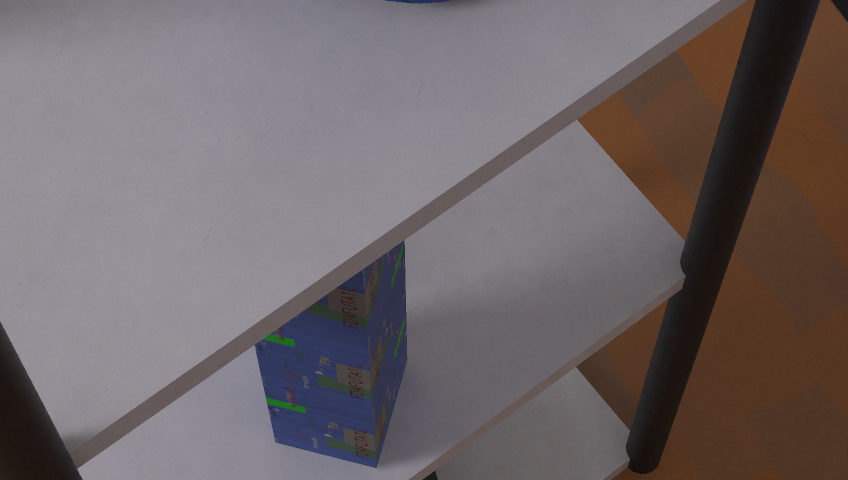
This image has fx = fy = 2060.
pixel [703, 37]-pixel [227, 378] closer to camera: pixel [227, 378]
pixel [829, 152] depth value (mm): 1106
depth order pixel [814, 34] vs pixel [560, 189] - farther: pixel [814, 34]
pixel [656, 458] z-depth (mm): 1015
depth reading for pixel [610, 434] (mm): 1029
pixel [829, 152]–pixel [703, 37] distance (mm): 95
